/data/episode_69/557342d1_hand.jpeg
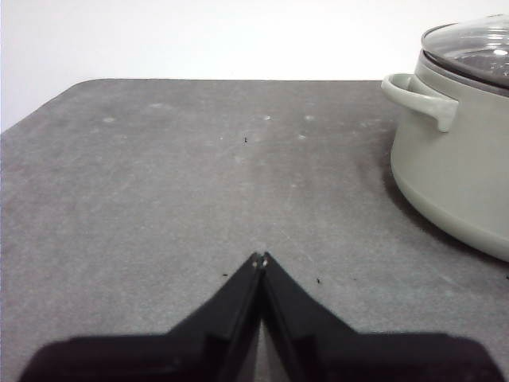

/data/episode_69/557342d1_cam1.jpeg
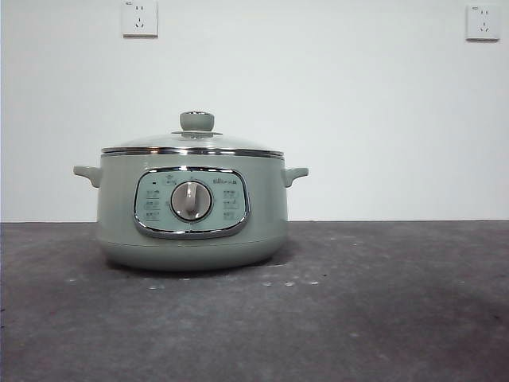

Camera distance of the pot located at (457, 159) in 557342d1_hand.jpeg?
0.268 metres.
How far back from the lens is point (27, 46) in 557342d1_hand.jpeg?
0.678 metres.
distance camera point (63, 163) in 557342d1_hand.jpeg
0.431 metres.
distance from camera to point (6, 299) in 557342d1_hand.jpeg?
0.262 metres.
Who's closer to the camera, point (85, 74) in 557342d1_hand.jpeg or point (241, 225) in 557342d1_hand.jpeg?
Point (241, 225) in 557342d1_hand.jpeg.
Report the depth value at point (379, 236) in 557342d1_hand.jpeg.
0.319 metres.
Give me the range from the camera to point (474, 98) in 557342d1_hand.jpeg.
0.247 metres.
